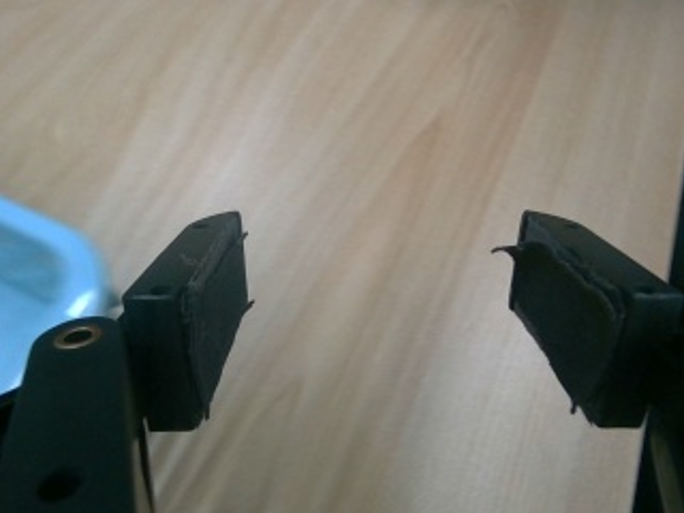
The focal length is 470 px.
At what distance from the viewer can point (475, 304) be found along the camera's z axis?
0.624 feet

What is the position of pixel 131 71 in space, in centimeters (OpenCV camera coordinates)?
(-10.7, -9.5, 23.8)

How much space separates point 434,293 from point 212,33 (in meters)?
0.186

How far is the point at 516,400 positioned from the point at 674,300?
0.381 feet

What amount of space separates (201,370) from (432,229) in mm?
145

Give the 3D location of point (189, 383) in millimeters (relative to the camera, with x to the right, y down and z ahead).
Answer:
(-25, 21, 76)

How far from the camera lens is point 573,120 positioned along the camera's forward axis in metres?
0.237

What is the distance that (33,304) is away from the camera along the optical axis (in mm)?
179

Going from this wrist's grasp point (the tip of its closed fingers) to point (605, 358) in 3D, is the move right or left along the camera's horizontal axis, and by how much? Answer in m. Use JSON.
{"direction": "right", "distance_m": 0.036}

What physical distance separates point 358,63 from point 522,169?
0.338ft

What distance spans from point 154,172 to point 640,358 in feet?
0.655

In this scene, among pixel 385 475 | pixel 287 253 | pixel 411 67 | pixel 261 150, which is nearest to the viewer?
pixel 385 475

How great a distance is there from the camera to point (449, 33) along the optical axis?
0.859ft

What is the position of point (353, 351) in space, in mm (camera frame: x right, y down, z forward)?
(5, 37, 179)

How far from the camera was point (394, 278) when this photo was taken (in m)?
0.194

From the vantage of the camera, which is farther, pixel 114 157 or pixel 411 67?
pixel 411 67

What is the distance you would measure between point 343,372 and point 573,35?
0.779ft

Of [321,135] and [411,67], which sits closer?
[321,135]

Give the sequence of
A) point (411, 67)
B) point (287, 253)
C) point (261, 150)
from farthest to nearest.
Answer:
1. point (411, 67)
2. point (261, 150)
3. point (287, 253)

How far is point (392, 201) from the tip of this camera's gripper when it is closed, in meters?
0.105

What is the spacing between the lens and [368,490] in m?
0.159

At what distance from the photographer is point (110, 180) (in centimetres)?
20.9

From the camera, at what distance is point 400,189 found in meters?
0.213

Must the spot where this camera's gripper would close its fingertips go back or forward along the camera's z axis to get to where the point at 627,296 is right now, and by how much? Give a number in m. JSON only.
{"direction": "back", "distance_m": 0.037}

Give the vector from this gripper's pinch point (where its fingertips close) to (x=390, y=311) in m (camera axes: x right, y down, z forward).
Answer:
(0.013, 0.027, 0.080)

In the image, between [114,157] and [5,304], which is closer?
[5,304]

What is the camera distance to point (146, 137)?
0.721 feet
